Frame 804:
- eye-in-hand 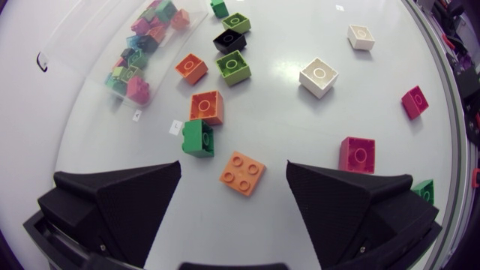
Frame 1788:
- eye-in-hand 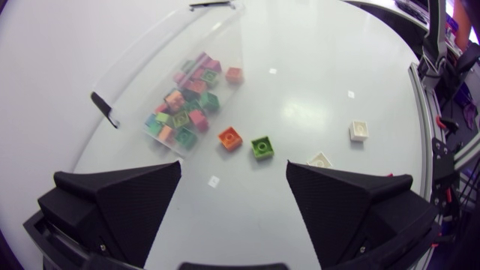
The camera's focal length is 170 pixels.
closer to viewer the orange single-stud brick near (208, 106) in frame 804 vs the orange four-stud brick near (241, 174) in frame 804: The orange four-stud brick
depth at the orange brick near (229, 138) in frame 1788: 30.4 cm
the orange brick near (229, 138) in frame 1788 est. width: 3.5 cm
